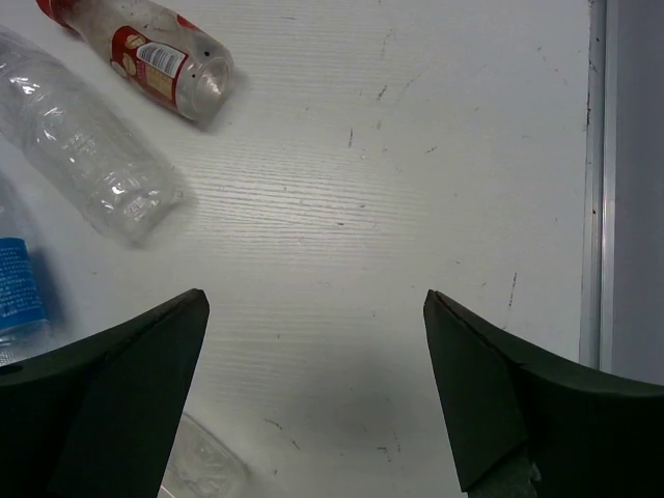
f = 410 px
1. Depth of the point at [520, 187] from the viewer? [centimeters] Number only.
31.9
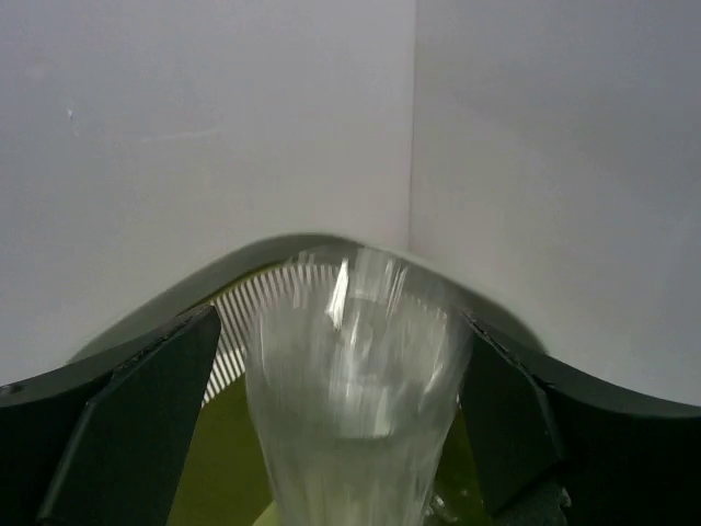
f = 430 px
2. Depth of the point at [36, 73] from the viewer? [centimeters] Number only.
40.1
